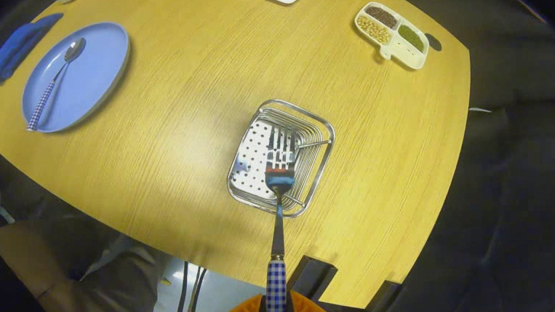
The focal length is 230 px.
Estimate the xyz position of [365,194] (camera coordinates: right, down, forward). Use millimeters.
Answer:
(123, 58, 307)

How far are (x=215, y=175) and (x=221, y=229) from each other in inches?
2.98

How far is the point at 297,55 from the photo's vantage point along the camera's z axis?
30.6 centimetres

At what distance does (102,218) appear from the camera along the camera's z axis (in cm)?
23.4

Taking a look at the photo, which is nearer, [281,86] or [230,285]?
[281,86]

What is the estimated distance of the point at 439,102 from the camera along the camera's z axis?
0.35 meters

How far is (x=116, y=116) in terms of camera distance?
0.25 m

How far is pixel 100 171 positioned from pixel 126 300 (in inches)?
11.93

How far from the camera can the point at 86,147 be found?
23.9cm

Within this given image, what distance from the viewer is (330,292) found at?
286 mm

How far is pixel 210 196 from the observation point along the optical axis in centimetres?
26.8

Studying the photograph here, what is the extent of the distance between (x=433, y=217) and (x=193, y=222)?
1.274 ft

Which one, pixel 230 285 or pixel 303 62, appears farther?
pixel 230 285

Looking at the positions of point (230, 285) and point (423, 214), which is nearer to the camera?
point (423, 214)

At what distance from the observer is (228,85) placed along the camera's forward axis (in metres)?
0.28

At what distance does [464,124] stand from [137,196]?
0.59m

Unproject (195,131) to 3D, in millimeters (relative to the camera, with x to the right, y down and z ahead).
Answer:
(-98, -37, 271)
